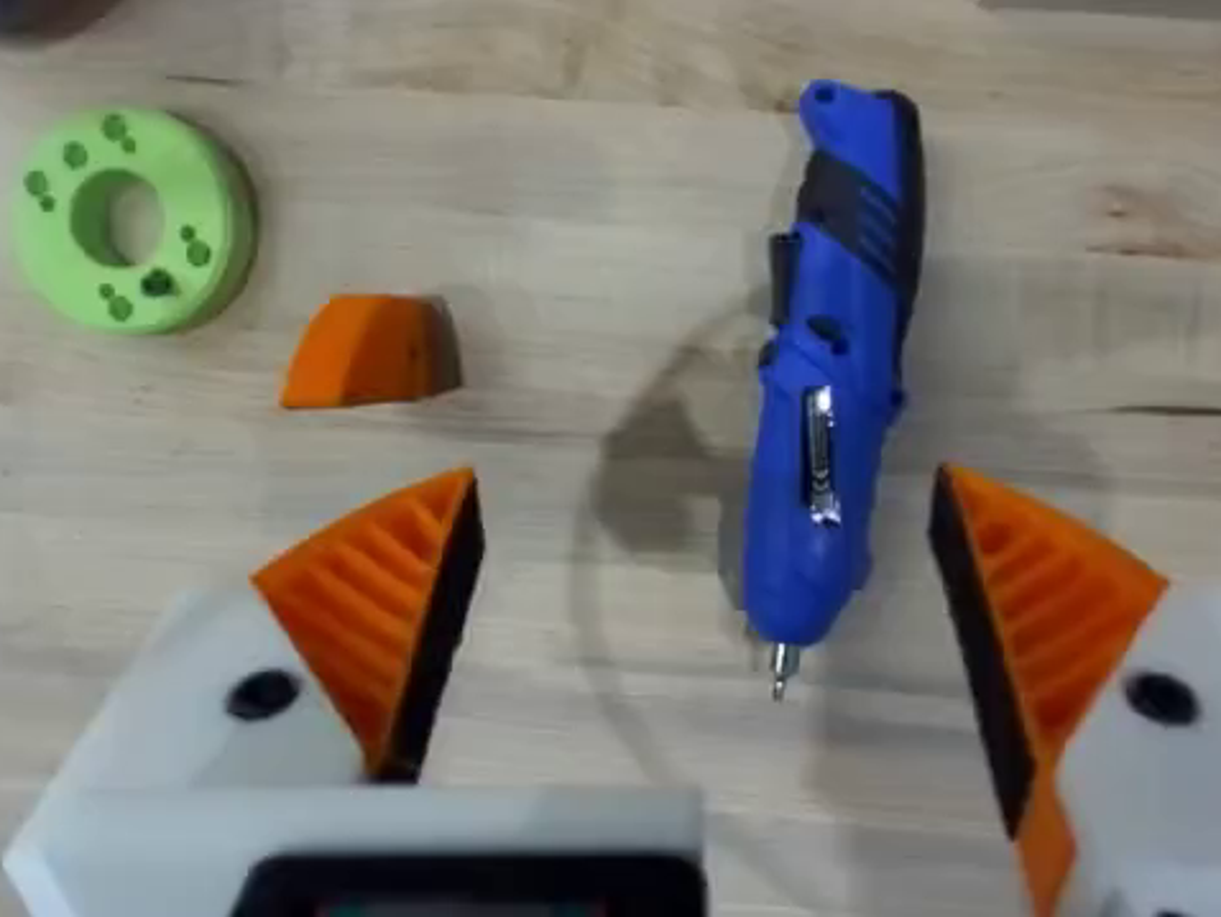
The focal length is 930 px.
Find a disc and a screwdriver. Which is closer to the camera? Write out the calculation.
Disc: at (131, 215), depth ≈ 37.6 cm
Screwdriver: at (839, 381), depth ≈ 32.6 cm
Depths: 32.6 < 37.6
Answer: screwdriver
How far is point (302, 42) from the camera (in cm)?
36.9
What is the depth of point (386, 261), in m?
0.37
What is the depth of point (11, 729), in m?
0.40
